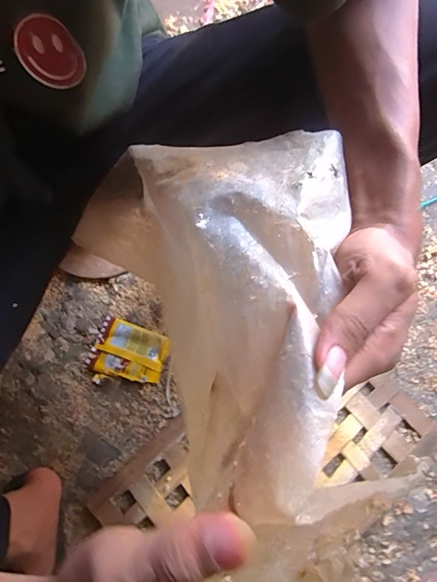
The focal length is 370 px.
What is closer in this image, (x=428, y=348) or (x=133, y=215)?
(x=133, y=215)

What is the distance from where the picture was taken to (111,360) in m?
0.695

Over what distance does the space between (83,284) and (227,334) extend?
0.602 metres

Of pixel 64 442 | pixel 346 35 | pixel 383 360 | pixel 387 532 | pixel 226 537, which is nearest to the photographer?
pixel 226 537

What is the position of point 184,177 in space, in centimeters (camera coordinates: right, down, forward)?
(-2.6, -8.7, 28.2)

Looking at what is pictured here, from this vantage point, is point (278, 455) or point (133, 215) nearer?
point (278, 455)

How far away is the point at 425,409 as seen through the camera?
646 mm

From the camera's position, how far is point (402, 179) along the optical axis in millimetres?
235

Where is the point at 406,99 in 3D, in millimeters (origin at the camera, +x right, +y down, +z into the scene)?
(124, -127, 246)

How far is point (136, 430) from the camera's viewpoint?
66.5 cm

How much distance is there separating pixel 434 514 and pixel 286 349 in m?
0.625

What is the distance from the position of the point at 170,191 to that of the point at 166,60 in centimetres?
18.8

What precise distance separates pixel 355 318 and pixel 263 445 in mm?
74

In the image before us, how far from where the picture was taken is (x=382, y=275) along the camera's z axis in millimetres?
185

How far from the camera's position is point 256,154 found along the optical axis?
0.282m

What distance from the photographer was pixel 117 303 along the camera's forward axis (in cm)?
73.9

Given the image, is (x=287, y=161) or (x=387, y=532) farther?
(x=387, y=532)

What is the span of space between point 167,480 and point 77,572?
501 mm

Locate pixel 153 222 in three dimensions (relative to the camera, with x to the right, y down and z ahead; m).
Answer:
(-0.070, -0.073, 0.398)

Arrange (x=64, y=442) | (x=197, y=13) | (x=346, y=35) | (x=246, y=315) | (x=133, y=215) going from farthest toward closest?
(x=197, y=13) → (x=64, y=442) → (x=133, y=215) → (x=346, y=35) → (x=246, y=315)

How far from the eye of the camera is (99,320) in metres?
0.731

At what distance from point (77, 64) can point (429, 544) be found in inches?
31.13

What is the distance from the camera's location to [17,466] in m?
0.649
